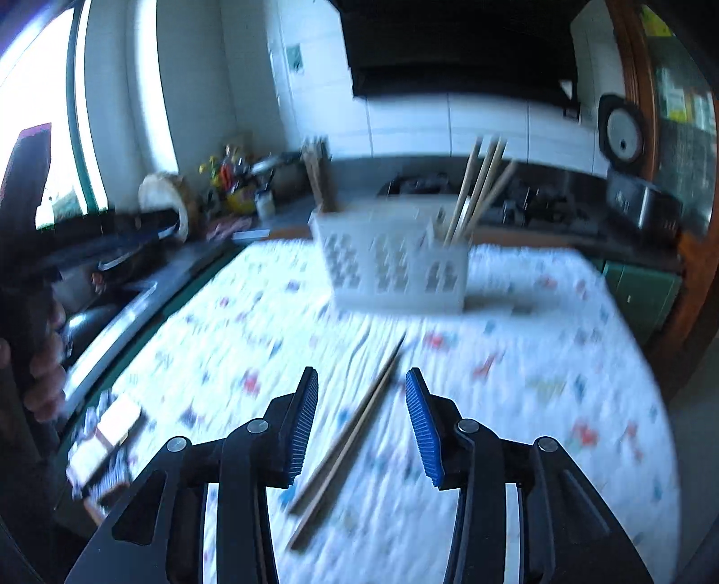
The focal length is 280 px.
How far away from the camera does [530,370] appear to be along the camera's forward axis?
0.263 meters

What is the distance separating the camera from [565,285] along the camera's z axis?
0.375 m

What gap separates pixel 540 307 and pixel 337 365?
0.300 metres

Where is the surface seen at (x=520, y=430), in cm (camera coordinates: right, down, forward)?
(15.4, 11.9, 21.1)

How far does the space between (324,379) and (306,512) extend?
0.150 metres

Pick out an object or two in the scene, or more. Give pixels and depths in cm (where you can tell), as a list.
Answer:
- small card (119, 420)
- holder (396, 265): 32.8 cm

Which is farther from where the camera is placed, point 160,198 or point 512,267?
point 160,198

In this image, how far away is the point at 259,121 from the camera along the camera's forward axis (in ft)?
3.393

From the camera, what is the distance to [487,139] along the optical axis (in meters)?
0.860

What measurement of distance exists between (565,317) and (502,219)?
43.3 centimetres

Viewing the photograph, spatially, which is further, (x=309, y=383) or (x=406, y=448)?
(x=406, y=448)

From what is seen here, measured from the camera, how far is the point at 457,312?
0.355 meters

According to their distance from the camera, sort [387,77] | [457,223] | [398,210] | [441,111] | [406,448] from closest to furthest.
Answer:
[406,448]
[457,223]
[398,210]
[387,77]
[441,111]

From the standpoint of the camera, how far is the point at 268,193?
0.869 metres

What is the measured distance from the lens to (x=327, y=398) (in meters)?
0.281

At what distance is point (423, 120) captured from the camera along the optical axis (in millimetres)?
891

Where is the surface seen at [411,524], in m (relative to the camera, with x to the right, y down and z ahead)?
(0.042, 0.172, 0.165)

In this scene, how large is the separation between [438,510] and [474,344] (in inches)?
7.79
